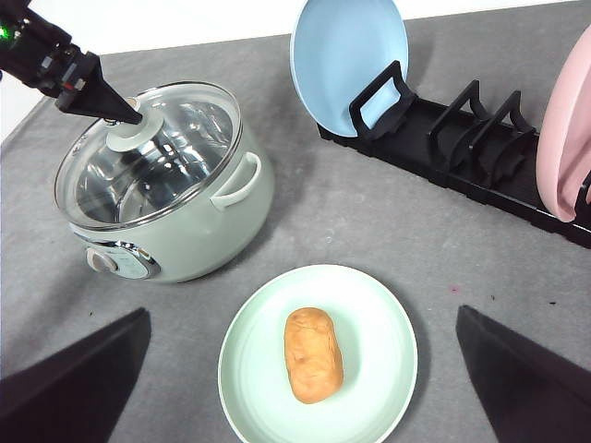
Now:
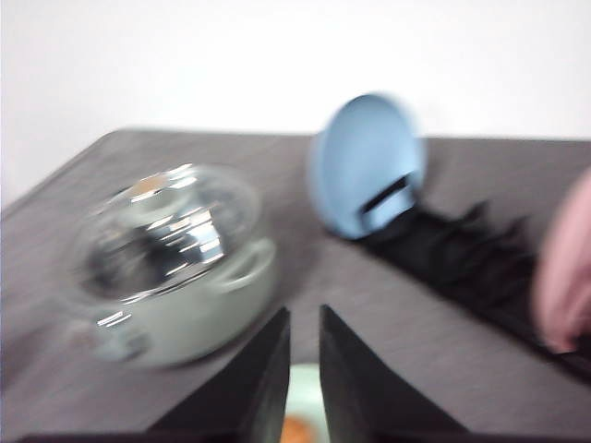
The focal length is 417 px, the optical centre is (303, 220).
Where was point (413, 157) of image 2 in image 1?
[397, 44]
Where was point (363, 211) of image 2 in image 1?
[354, 109]
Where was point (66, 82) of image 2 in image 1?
hidden
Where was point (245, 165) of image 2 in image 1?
[223, 78]
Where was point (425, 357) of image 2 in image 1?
[428, 244]
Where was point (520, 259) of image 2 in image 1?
[517, 137]
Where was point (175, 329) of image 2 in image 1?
[181, 250]
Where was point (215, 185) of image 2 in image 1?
[194, 99]
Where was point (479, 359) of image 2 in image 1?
[482, 238]
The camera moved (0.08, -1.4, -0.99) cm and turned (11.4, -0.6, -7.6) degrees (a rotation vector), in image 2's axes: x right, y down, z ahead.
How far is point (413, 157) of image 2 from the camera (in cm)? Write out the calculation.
Match in image 1: (397, 44)
Lens distortion: small
Without the rotation = (397, 44) rotated by (-11.4, 0.6, 7.6) degrees = (412, 148)
Parallax in y = 148 - 157 = -9 px, too small to triangulate
Depth ≈ 64.0 cm
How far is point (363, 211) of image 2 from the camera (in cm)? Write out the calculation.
Match in image 1: (354, 109)
Lens distortion: small
Without the rotation = (354, 109) rotated by (-11.4, 0.6, 7.6) degrees = (365, 202)
Parallax in y = 202 - 211 = -9 px, too small to triangulate
Depth ≈ 57.8 cm
